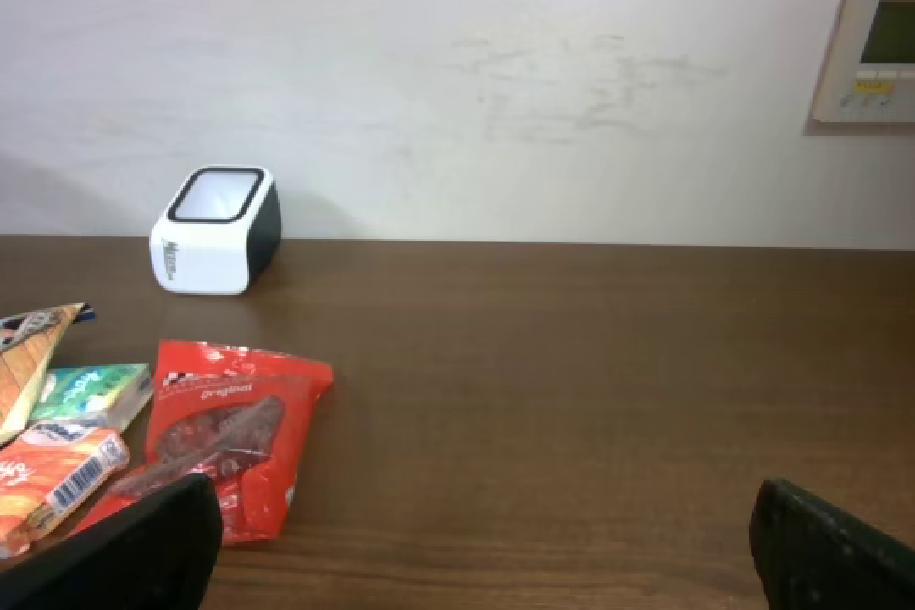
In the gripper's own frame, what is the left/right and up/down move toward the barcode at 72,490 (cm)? In the gripper's own frame, pointing the fingers straight at the barcode at 72,490 calls for a shift of 21.5 centimetres left and 13.5 centimetres down.
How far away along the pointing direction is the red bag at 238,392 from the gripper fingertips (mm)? Approximately 208 millimetres.
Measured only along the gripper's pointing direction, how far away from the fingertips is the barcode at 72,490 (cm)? The barcode at 72,490: 14.4 centimetres.
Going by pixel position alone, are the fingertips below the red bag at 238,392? Yes.
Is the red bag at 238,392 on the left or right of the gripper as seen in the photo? Left.
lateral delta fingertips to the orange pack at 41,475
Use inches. It comes to 9.0 inches left.
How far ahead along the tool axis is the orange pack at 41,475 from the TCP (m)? It's 0.144 metres.
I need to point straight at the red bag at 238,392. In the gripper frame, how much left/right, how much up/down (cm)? It's 15.0 centimetres left and 11.7 centimetres down in the gripper's frame.
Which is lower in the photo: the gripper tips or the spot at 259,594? The spot at 259,594 is lower in the photo.
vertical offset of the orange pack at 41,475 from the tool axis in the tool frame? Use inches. Shift 5.0 inches down.
